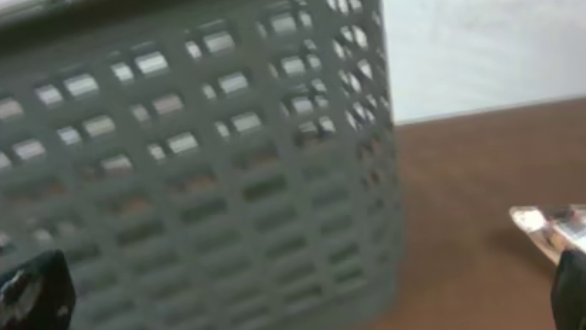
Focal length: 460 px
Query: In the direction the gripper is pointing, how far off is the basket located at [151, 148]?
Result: 12.8cm
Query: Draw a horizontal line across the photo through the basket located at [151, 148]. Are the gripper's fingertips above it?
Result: no
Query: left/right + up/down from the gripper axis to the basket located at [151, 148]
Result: left 8.4cm, down 4.4cm
